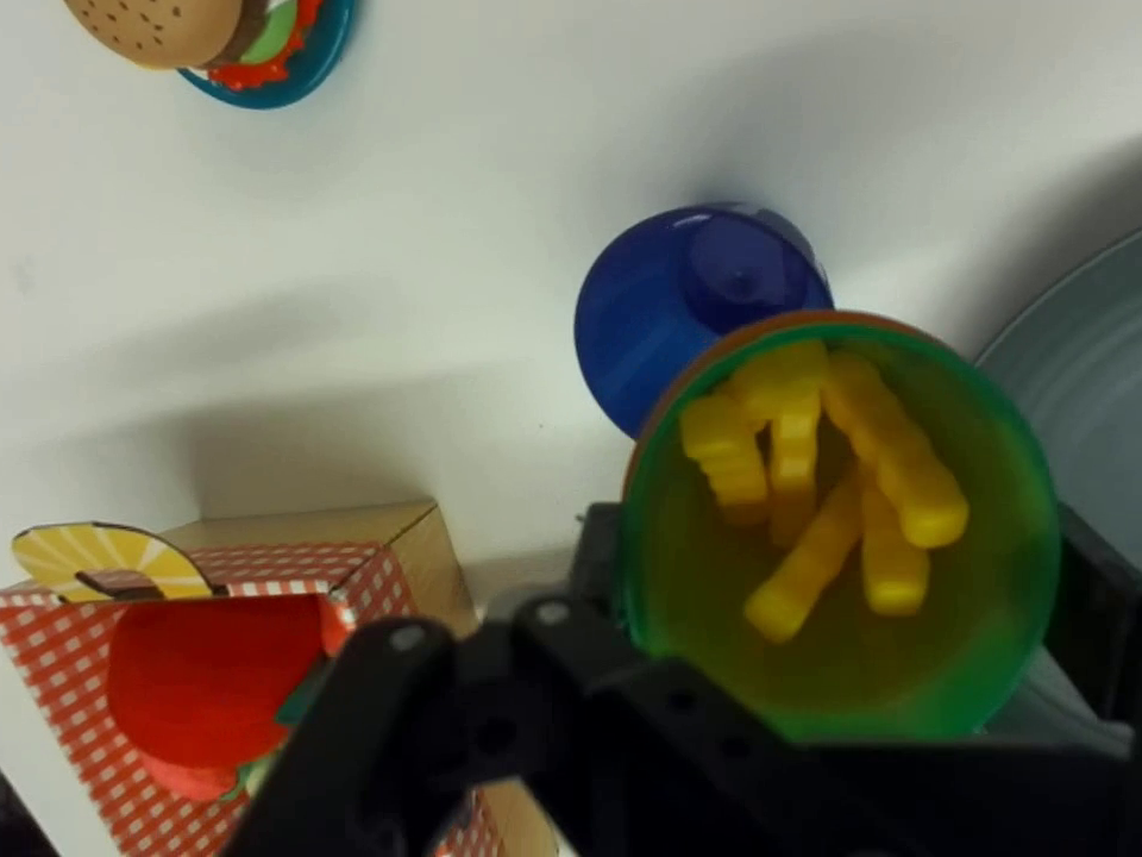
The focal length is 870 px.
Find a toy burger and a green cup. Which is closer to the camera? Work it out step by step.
Toy burger: at (255, 49), depth: about 30.4 cm
Green cup: at (873, 676), depth: about 17.2 cm
Comparison: 17.2 < 30.4
Closer to the camera: green cup
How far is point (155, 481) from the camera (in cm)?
45.3
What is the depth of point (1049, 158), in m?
0.28
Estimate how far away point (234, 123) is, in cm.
35.2
